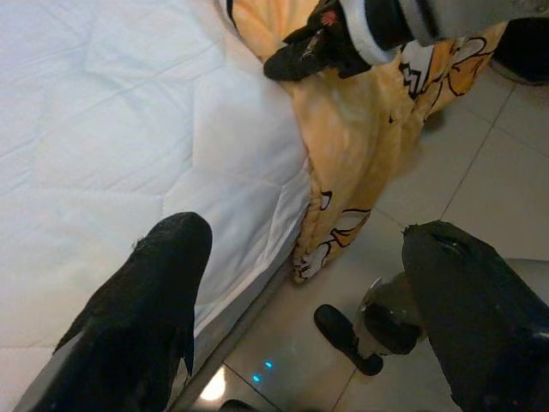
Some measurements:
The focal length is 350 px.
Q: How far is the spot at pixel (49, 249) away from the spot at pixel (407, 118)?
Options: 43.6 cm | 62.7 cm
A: 43.6 cm
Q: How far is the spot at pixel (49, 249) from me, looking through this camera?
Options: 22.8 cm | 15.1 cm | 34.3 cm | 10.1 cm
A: 22.8 cm
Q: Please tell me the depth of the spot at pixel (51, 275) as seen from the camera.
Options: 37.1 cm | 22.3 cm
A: 22.3 cm
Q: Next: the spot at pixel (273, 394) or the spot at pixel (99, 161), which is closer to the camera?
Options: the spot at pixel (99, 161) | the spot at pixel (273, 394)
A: the spot at pixel (99, 161)
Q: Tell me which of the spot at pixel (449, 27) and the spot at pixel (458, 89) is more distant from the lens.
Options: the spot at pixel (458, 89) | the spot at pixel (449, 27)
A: the spot at pixel (458, 89)
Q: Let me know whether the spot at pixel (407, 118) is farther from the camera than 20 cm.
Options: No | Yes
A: Yes
